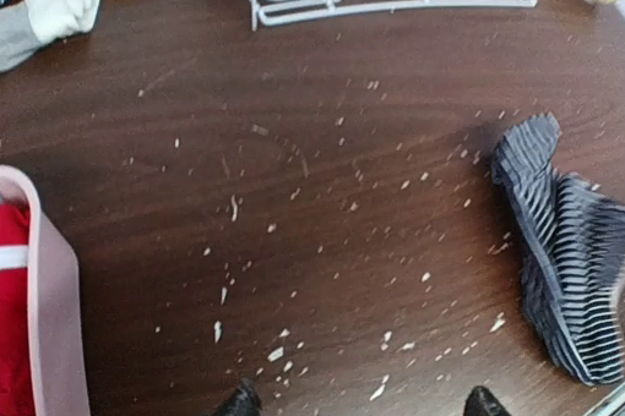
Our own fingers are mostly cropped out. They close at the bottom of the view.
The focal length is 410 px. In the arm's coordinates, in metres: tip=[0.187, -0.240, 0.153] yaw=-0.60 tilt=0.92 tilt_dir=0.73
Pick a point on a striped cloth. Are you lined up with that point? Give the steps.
Striped cloth: pixel (574, 282)
Where the gripper would land, going straight down: (290, 390)
Gap right in the image ≈ 0.204 m
Gap up in the image ≈ 0.069 m
Image right, in the arm's axes = (cos(yaw), sin(yaw)) = (cos(-0.60), sin(-0.60)) = (0.825, -0.565)
Image up, in the arm's axes = (-sin(yaw), cos(yaw)) = (0.565, 0.825)
Move = gap right · image right + gap up · image up = 0.204 · (0.825, -0.565) + 0.069 · (0.565, 0.825) = (0.207, -0.058) m
New position = tip + move = (0.187, -0.240) + (0.207, -0.058) = (0.394, -0.298) m
Length of the move = √(0.207² + (-0.058)²) = 0.215 m
Lined up (within 0.02 m)? 0.215 ≥ 0.02, so no
